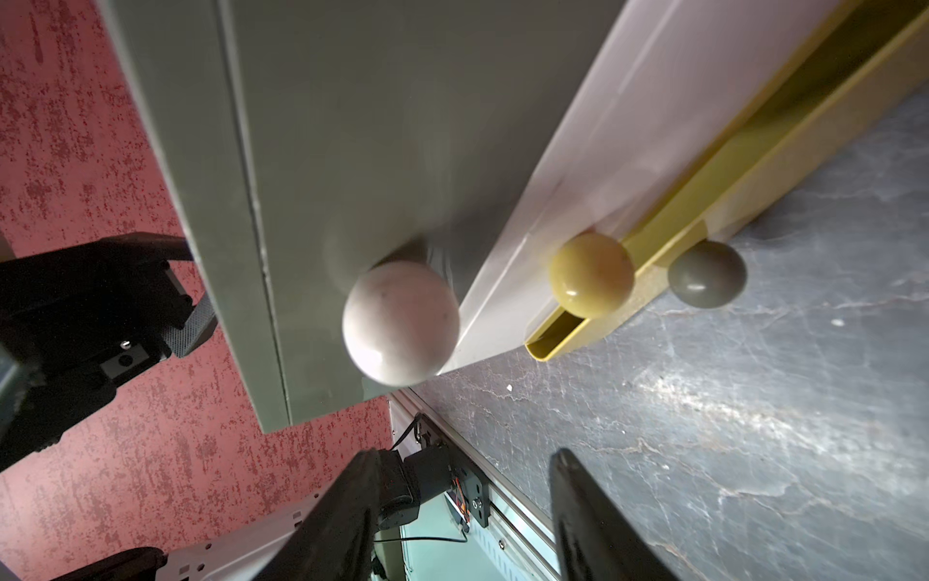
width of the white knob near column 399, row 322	2.7 centimetres
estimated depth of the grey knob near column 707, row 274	13.9 centimetres
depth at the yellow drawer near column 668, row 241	13.0 centimetres
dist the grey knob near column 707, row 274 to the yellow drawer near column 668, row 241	2.7 centimetres
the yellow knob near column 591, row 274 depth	11.1 centimetres
